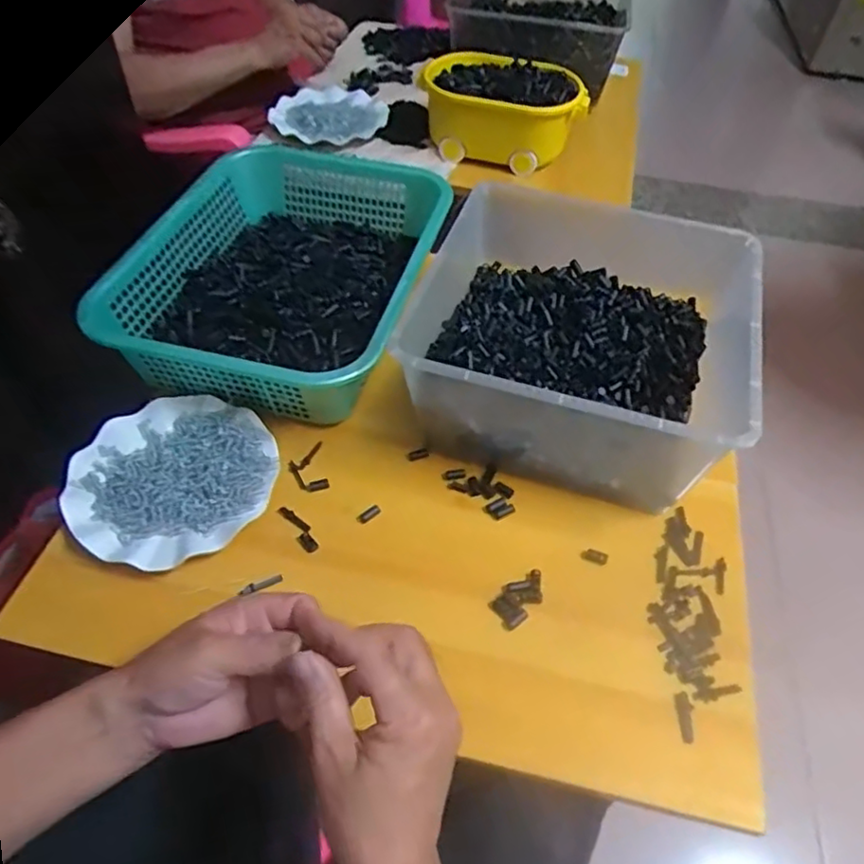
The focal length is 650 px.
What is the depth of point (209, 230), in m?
0.684
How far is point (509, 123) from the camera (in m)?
0.923
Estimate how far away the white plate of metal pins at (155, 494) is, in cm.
59.9
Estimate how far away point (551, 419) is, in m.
0.581
